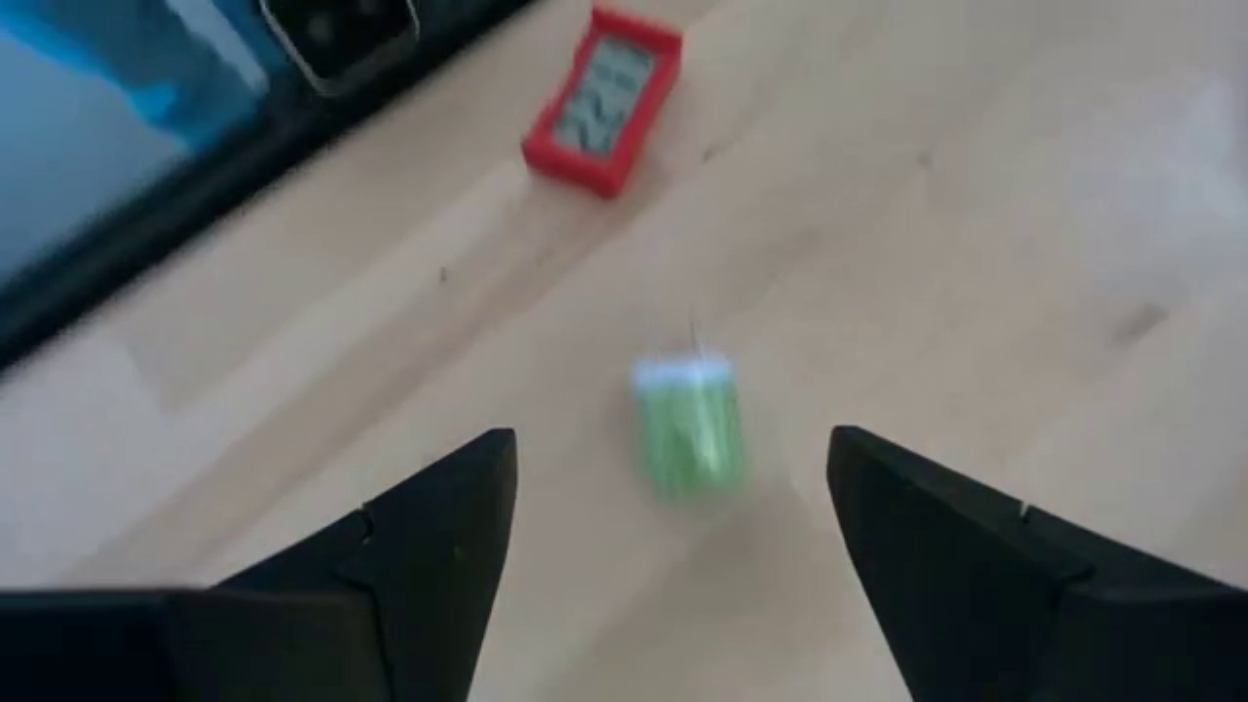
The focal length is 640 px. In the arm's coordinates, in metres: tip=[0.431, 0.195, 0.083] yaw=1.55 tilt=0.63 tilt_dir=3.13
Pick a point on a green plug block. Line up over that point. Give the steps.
Green plug block: at (683, 387)
Where the gripper would land: (661, 482)
Gap right in the picture ~ 0.006 m
Gap up in the picture ~ 0.025 m
Picture right, in the arm's axes = (cos(yaw), sin(yaw)) = (cos(1.55), sin(1.55)) = (0.021, 1.000)
Picture up, in the arm's axes = (-sin(yaw), cos(yaw)) = (-1.000, 0.021)
Move = gap right * picture right + gap up * picture up = 0.006 * (0.021, 1.000) + 0.025 * (-1.000, 0.021) = (-0.025, 0.007) m
Target = tip + move = (0.431, 0.195) + (-0.025, 0.007) = (0.406, 0.202) m
Distance to move = sqrt((-0.025)**2 + 0.007**2) = 0.026 m
Lined up to begin with (within 0.02 m)? 0.026 >= 0.02, so no
